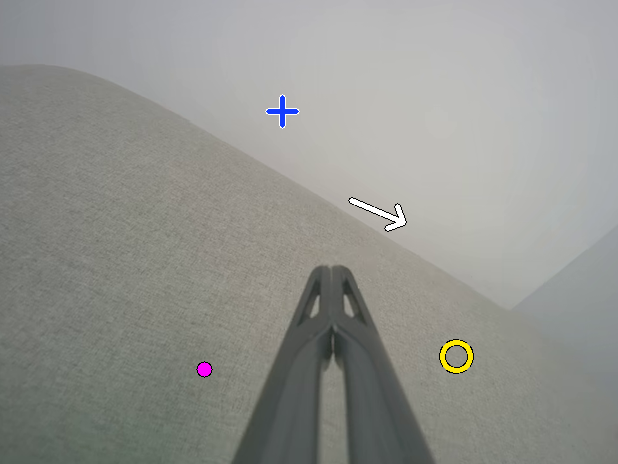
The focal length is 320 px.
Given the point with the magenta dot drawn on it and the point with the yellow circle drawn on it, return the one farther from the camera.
The point with the yellow circle drawn on it.

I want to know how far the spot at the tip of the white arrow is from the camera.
Approx. 0.69m.

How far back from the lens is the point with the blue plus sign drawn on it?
Approx. 0.58m.

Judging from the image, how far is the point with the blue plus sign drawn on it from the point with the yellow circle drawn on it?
Approx. 0.49m.

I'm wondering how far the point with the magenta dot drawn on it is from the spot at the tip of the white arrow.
Approx. 0.57m.

